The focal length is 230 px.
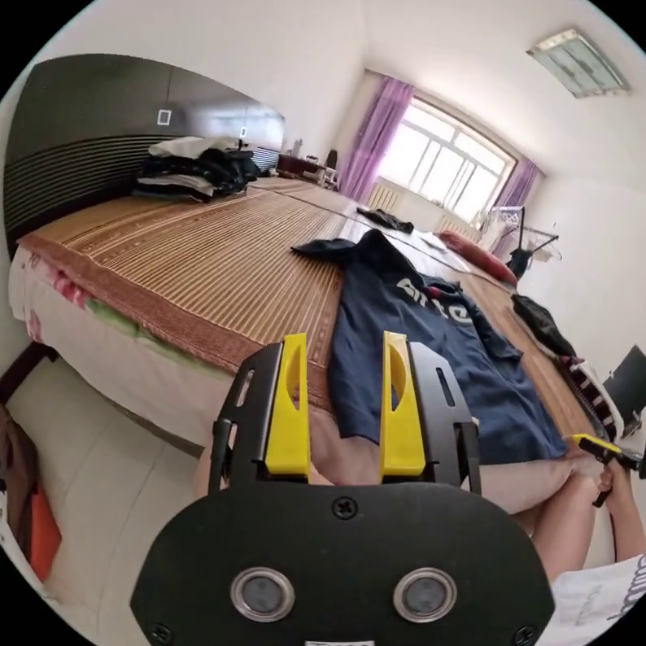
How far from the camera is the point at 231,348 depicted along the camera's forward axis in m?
0.32

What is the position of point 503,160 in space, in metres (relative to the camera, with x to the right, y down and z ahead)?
(3.957, -3.758, 3.405)

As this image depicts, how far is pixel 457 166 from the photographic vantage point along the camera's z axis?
3.85 meters

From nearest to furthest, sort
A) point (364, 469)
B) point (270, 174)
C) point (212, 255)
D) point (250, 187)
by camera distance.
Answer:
point (364, 469) < point (212, 255) < point (250, 187) < point (270, 174)

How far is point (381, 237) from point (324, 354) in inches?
17.88

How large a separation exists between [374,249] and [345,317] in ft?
1.10

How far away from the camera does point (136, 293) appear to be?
32.4 centimetres

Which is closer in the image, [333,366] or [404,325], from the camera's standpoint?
[333,366]

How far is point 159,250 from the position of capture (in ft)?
1.47

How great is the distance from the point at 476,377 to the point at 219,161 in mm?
1121

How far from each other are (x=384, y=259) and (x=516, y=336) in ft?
2.32

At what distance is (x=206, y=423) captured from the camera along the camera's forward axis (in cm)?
29.1

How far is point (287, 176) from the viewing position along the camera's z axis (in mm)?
2276

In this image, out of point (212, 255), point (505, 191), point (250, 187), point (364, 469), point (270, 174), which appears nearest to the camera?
point (364, 469)

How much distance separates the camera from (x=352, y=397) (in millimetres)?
295

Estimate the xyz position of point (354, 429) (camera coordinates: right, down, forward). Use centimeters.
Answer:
(3.7, 12.7, 25.6)

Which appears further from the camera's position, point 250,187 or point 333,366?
point 250,187

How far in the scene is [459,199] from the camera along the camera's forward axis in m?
4.21

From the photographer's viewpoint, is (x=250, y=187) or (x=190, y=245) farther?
(x=250, y=187)

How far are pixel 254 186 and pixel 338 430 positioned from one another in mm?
1442

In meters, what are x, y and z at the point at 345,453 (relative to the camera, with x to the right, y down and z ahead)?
(0.029, 0.181, 0.287)

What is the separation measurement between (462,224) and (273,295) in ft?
18.24

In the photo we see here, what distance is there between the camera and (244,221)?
29.20 inches
